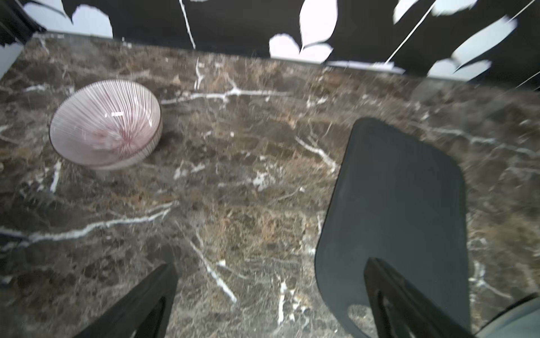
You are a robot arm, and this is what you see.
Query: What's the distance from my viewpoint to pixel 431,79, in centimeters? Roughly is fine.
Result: 45 cm
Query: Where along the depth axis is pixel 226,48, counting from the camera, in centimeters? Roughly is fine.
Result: 39 cm
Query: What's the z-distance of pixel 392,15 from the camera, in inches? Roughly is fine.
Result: 13 in
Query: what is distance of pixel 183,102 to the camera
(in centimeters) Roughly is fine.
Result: 32 cm
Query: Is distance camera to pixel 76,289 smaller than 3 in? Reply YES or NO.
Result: NO
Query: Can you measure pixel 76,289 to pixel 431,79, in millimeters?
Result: 722 mm
